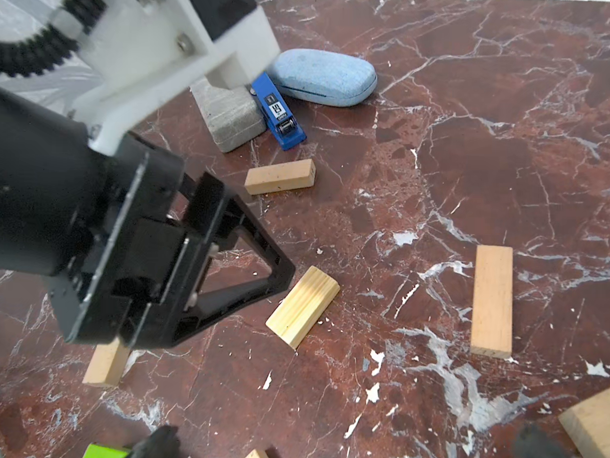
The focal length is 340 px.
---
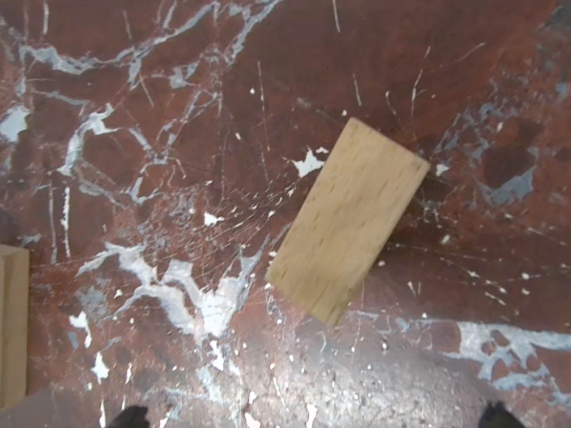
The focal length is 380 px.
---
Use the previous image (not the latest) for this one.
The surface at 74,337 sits 12.2 centimetres from the camera.
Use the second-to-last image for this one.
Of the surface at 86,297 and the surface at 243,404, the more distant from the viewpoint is the surface at 243,404.
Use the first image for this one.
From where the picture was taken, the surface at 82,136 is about 14.1 centimetres away.
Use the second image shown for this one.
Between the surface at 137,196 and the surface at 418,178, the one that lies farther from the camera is the surface at 137,196.
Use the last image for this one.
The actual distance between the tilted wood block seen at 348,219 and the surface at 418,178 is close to 2.5 centimetres.
